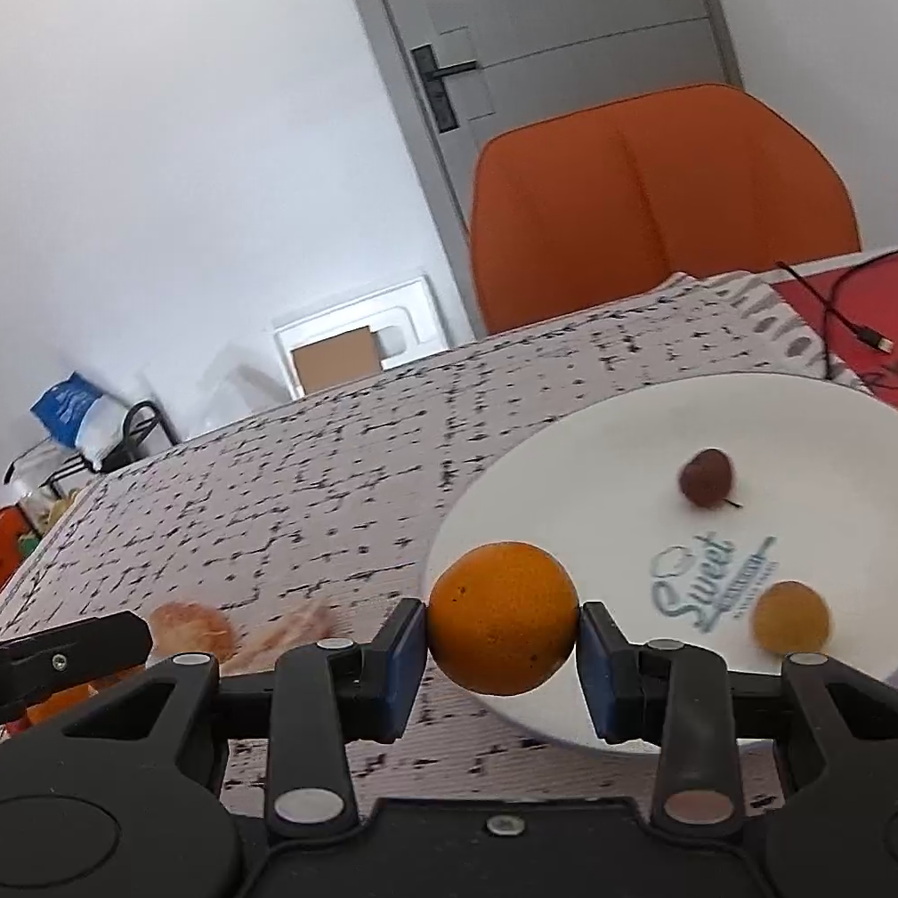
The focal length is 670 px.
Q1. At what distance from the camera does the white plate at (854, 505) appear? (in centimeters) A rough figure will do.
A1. Approx. 24 cm.

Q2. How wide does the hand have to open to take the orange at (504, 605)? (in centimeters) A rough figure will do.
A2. Approx. 3 cm.

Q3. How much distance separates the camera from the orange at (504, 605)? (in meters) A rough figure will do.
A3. Approx. 0.12 m.

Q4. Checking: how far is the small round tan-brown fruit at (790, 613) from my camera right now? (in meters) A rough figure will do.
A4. Approx. 0.20 m.

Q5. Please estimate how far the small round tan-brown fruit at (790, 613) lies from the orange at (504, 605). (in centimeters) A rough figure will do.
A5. Approx. 12 cm.

